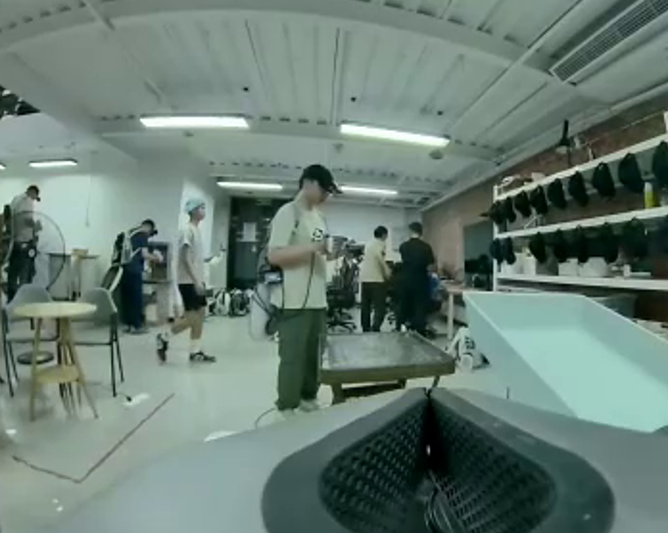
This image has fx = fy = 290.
- what's the gap in depth from the point at [620, 200] to the point at [185, 152]
Give it in feet.
- The difference in camera distance, the point at [185, 152] minus the point at [620, 200], is 12.0 ft.
- What's the straight distance from the point at [620, 200] over to the point at [526, 257] in feet?
- distance from the point at [620, 200] to the point at [526, 257] is roughly 3.5 ft
- Range to the point at [528, 144] in feet?
- The estimated depth of the point at [528, 144] from the camera is 10.3 ft.
- Would you say the point at [208, 186] lies more than 11 ft from where the camera is? Reply YES or NO.
- YES
- Compute the norm of the vector from the point at [461, 41] to the point at [208, 186]. Give it in feet.
- Between the point at [461, 41] and the point at [208, 186], the distance is 18.1 ft.
- What is the distance between the camera and the point at [526, 257] in feet?
- Looking through the camera, the point at [526, 257] is about 8.0 ft away.
- Less than 1.8 ft between the lens and the point at [659, 94]? Reply YES or NO.
- NO
